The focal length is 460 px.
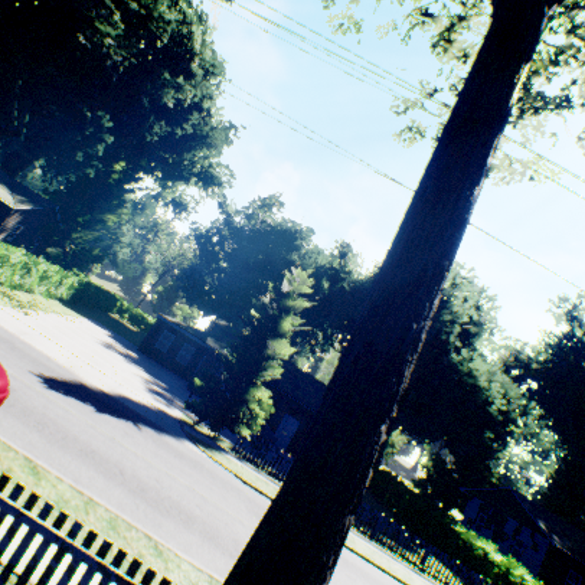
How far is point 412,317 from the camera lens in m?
3.90

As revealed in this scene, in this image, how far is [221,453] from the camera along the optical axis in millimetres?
19995

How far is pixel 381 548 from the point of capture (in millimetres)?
22299

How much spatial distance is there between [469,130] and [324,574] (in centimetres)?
382

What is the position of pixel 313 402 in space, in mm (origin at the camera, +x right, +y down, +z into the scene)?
(1321, 7771, 34998)

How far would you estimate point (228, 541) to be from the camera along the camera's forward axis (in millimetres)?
11756

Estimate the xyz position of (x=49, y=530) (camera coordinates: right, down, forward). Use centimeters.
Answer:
(-271, 261, 520)

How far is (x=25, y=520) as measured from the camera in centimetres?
516

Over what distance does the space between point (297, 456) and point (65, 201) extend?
44420 millimetres

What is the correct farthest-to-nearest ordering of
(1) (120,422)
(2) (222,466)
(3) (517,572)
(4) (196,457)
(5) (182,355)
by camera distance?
(5) (182,355), (3) (517,572), (2) (222,466), (4) (196,457), (1) (120,422)

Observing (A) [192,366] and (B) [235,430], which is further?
(A) [192,366]

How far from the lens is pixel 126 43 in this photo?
1341 inches

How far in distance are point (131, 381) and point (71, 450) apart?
13.1 m

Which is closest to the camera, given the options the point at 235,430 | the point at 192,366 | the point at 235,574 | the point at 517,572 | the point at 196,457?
the point at 235,574

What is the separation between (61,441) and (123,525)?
3.10 meters

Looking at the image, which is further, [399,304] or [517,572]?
[517,572]

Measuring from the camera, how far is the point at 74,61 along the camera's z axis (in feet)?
108

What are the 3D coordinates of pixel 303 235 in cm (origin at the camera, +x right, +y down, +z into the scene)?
(121, -759, 5985)

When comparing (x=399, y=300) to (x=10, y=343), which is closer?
(x=399, y=300)

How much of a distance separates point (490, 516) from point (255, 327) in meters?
34.7

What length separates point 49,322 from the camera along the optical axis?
24.6 m

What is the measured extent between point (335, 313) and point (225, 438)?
25.7 m

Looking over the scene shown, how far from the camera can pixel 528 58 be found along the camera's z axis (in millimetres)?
4594
